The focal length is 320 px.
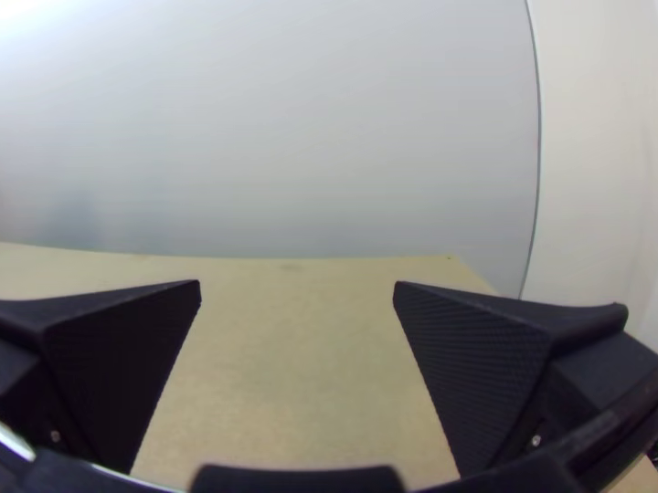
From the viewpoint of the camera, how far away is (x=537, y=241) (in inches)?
28.14

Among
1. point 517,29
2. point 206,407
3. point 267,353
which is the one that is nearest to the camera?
point 206,407

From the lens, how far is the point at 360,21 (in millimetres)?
535

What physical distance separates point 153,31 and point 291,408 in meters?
0.771

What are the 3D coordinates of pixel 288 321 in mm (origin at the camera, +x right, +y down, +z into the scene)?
(-47, 91, 367)

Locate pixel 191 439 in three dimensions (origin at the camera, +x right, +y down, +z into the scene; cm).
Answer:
(-10.0, 15.3, 19.2)

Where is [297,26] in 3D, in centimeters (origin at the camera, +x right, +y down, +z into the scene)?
(-5.7, -45.4, 53.4)

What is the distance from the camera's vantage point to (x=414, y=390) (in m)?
0.255

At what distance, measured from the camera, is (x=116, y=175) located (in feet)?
2.027

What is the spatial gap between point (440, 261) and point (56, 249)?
0.827 metres

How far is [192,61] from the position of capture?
1.786 feet

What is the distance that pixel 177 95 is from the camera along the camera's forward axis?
0.568 metres

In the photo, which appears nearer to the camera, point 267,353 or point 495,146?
point 267,353

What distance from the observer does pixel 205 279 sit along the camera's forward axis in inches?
18.35

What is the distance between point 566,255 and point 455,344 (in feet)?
2.971

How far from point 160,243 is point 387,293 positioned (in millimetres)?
546

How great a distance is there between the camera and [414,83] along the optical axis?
58.5cm

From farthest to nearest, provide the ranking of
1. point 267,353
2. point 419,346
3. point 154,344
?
1. point 267,353
2. point 419,346
3. point 154,344

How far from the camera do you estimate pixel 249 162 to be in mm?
627

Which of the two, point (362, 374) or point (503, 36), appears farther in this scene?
point (503, 36)

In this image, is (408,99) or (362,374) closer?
(362,374)

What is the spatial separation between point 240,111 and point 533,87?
0.713m

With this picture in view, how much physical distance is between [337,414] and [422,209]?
53.3 centimetres
